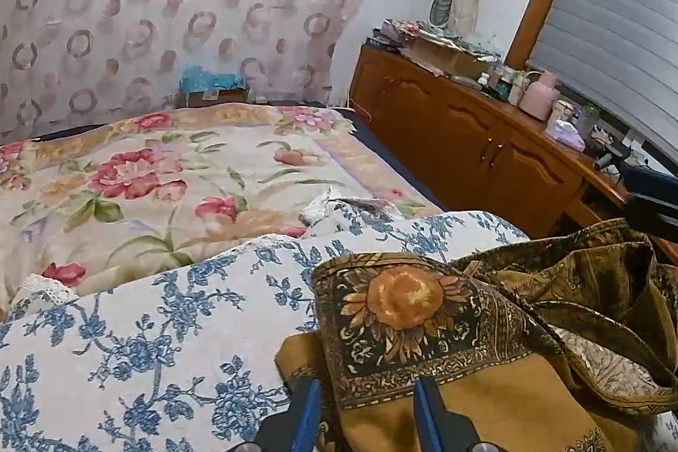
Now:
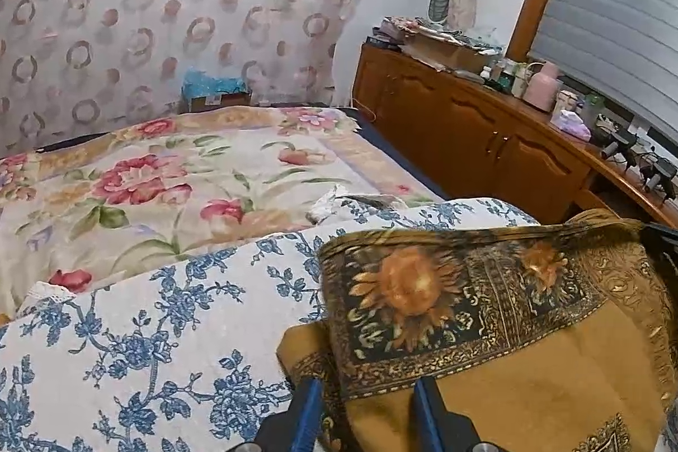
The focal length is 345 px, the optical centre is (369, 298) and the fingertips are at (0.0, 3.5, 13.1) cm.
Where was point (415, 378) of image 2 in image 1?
[410, 387]
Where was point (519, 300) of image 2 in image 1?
[515, 318]
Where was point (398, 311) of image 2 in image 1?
[388, 327]
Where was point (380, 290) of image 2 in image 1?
[369, 308]
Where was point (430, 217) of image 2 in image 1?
[422, 230]
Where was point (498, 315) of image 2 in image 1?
[493, 329]
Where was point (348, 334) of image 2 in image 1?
[340, 350]
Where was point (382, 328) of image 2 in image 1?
[372, 344]
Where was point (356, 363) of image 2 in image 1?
[349, 377]
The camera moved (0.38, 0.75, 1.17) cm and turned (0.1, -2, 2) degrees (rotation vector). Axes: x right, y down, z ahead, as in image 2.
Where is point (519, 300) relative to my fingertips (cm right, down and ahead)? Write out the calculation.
Same point in image 1: (515, 318)
Lens distortion: too large to triangulate
Estimated depth ≈ 17.2 cm
Right of the camera ≈ 8.0 cm
Down from the camera ≈ 0.1 cm
From the fingertips = (right, down, depth) - fingertips = (8.0, 0.1, 17.2) - (0.0, 3.5, 13.1) = (8.0, -3.4, 4.1) cm
Between the fingers? no
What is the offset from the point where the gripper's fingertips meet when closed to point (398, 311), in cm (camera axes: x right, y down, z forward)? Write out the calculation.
Same point in image 1: (388, 327)
Lens distortion: small
With the camera's turn undone = (388, 327) rotated by (-0.1, 2, -2) degrees = (401, 327)
Parallax in y = 327 - 311 = 16 px
Pixels from centre = 327 - 298 = 29 px
Depth = (focal length × move down - pixels from centre × move ahead) / parallax = (345 × 0.75 - 29 × 1.17) / 16 = (258.75 - 33.93) / 16 = 224.82 / 16 = 14.1 cm
Right of the camera = (x - centre x) × depth / focal length = (398 - 369) × 14.1 / 345 = 1.2 cm
Down from the camera = (y - centre y) × depth / focal length = (311 - 298) × 14.1 / 345 = 0.5 cm
From the fingertips = (right, down, depth) - fingertips = (1.2, 0.5, 14.1) - (0.0, 3.5, 13.1) = (1.2, -3.0, 1.0) cm
Between the fingers? no
